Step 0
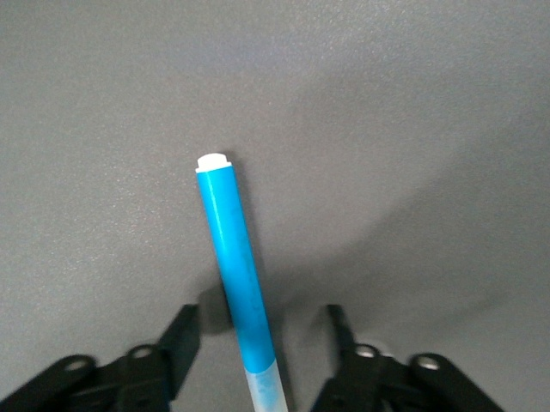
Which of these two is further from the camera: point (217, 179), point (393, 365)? point (217, 179)
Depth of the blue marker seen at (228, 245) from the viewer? 14.0 cm
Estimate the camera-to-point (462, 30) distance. 13.6 cm
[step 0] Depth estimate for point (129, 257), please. 15.4 cm
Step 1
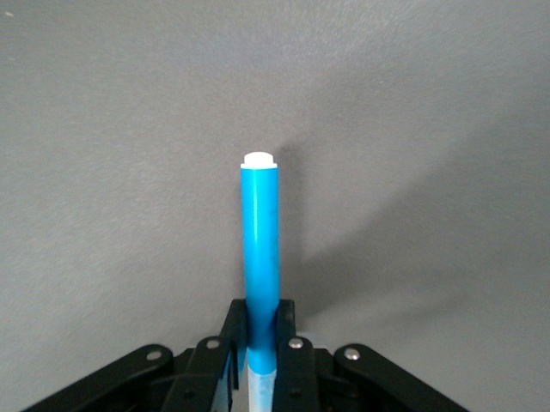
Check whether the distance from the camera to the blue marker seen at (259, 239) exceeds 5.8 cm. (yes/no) yes
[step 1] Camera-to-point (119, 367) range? 10.5 cm
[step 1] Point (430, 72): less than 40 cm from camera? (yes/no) yes
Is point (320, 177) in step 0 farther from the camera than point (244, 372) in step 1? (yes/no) no
